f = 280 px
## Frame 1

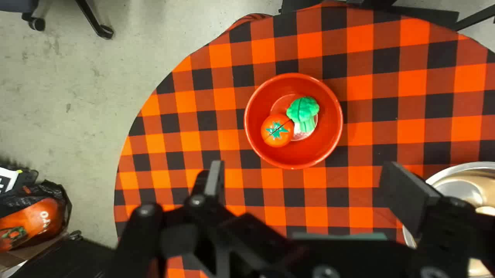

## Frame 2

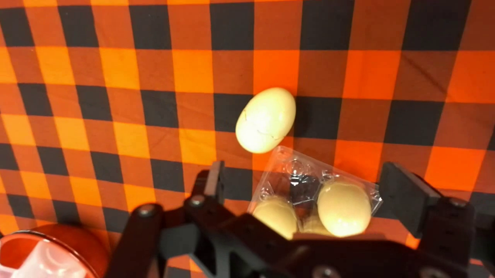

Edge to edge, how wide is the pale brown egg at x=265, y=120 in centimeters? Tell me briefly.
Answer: Probably around 4.3 cm.
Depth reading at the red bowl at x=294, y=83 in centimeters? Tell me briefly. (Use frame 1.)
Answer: Estimated at 50.8 cm.
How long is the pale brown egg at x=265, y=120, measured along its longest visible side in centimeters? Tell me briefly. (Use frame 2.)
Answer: 6.2 cm.
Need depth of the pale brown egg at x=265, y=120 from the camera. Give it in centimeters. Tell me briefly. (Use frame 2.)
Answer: I'd estimate 23.4 cm.
